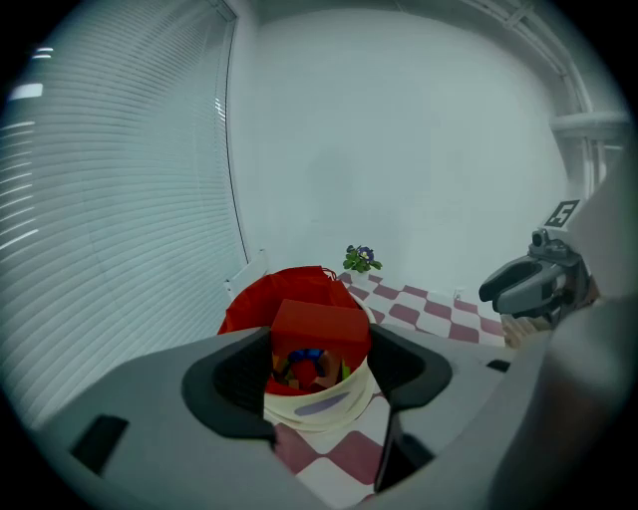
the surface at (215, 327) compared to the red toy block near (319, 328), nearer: red toy block near (319, 328)
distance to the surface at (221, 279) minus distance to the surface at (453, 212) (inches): -4.2
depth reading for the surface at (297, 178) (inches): 30.8
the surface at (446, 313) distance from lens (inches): 14.1
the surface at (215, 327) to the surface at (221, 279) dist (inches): 7.6
